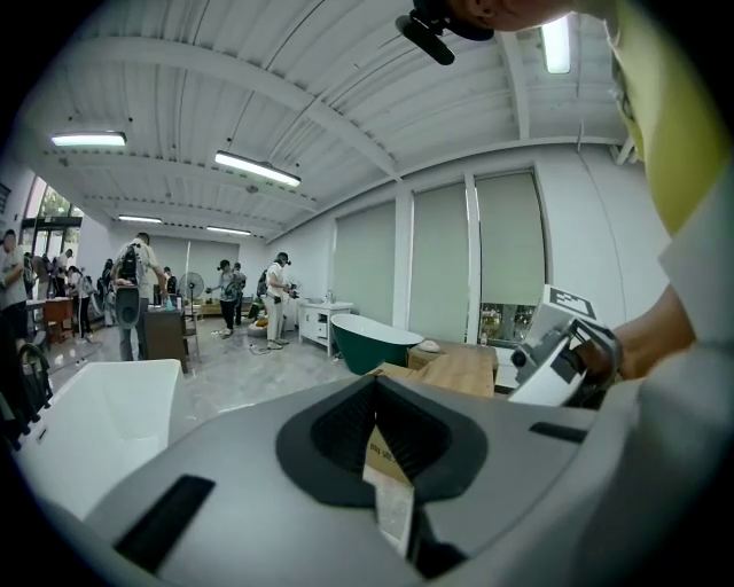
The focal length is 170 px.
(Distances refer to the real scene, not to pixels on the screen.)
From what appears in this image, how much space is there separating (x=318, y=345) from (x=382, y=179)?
3028 mm

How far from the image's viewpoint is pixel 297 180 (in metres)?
2.089

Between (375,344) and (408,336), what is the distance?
51.6 centimetres

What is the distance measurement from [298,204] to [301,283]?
189.8 cm

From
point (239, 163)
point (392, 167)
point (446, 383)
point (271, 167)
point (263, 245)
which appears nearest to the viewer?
point (446, 383)

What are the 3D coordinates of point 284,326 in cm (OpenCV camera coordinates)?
(-203.3, 79.9, 379.9)

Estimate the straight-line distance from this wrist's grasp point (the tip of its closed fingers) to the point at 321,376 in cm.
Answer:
215.9

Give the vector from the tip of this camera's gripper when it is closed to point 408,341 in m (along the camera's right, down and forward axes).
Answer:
(0.444, 0.535, 1.910)

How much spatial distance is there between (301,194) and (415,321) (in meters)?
3.188

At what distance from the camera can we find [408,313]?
2.422m

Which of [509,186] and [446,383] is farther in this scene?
[509,186]

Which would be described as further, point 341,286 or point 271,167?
point 341,286

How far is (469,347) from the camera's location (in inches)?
59.73

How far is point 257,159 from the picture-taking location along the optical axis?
188.5 cm

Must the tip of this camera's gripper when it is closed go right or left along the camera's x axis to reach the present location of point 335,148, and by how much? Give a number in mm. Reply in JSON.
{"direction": "left", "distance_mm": 486}

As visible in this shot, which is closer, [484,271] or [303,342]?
[484,271]

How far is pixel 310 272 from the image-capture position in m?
3.909

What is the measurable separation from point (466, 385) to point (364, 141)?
248.7cm

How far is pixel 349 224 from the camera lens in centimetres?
327.3

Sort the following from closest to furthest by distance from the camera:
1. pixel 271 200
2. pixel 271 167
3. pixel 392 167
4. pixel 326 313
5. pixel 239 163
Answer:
pixel 239 163
pixel 271 167
pixel 392 167
pixel 326 313
pixel 271 200

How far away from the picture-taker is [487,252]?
1.805 metres

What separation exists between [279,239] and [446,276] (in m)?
5.100

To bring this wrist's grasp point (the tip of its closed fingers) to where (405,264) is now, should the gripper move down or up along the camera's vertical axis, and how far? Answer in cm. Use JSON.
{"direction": "up", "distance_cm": 44.8}

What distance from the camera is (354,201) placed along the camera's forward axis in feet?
9.960

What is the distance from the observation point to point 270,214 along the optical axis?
3885 millimetres

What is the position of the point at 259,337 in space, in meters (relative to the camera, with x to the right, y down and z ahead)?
(-2.308, 0.940, 3.170)

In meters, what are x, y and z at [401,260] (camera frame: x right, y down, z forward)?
(0.435, -0.449, 2.412)
